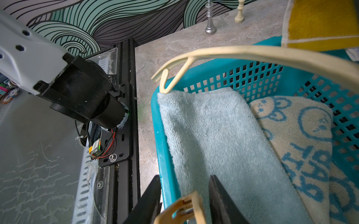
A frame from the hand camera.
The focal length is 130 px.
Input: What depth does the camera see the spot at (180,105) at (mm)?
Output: Around 164 mm.
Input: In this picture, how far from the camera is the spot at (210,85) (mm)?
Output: I'd estimate 202 mm.
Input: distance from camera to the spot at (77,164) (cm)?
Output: It's about 27.9 cm away.
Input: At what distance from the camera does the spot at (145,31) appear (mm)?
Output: Close to 455 mm.
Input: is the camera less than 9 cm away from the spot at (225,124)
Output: nope
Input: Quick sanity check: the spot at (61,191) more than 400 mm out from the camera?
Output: nope
